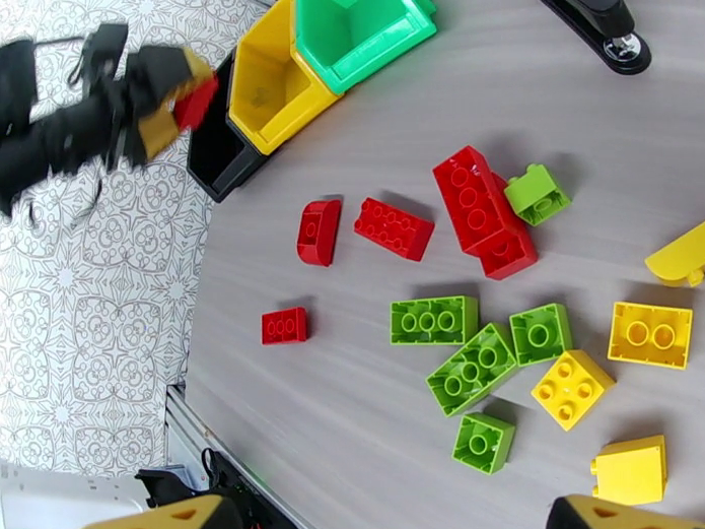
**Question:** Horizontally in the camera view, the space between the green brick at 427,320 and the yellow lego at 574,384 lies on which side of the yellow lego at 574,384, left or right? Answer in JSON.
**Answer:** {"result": "left"}

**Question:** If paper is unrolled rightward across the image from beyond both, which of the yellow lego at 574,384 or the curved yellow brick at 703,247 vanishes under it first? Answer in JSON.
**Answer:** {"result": "the yellow lego"}

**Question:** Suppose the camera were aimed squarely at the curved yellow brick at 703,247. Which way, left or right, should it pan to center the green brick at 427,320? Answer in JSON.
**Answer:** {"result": "left"}

